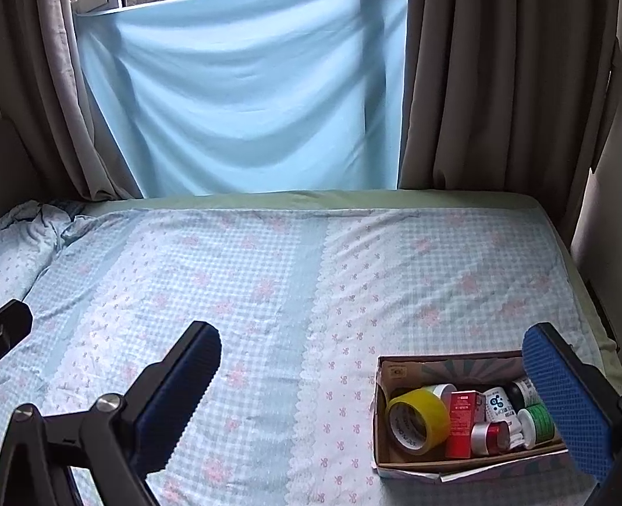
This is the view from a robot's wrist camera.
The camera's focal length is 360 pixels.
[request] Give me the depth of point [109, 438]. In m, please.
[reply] 0.064m
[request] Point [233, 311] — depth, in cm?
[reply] 74.9cm
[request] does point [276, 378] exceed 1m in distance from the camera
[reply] no
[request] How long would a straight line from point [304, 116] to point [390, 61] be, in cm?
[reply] 33.1cm
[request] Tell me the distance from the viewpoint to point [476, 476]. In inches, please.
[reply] 15.0in
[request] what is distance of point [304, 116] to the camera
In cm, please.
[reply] 110.4cm
